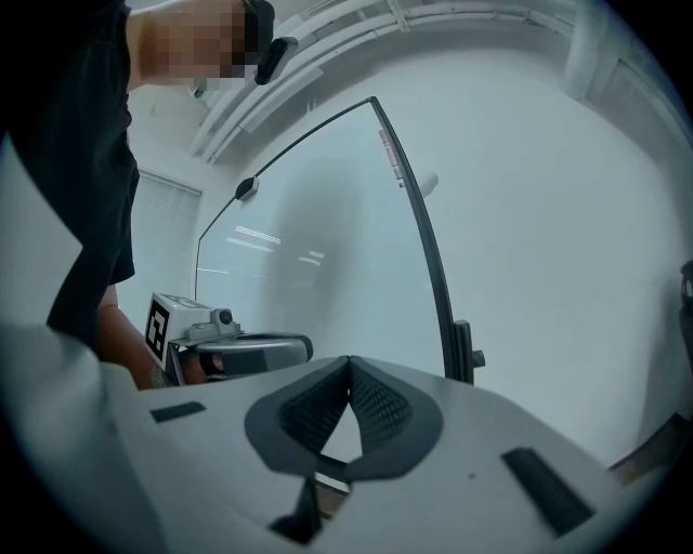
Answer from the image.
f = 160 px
Between point <244, 241> and point <462, 193>, the one lying at greater depth is point <244, 241>.
The direct distance between point <285, 316> and point <431, 183> works out to 462 millimeters.
Between point <291, 307> and point <227, 369>, the one that lies farther from the camera is point <291, 307>.
In the comparison between point <334, 419> and point <431, 183>, the closer to the camera is point <334, 419>.
In this image, the depth of point <285, 316> is roughly 364 millimeters.
The actual distance between point <334, 419> and point <227, 369> is close to 103 millimeters.
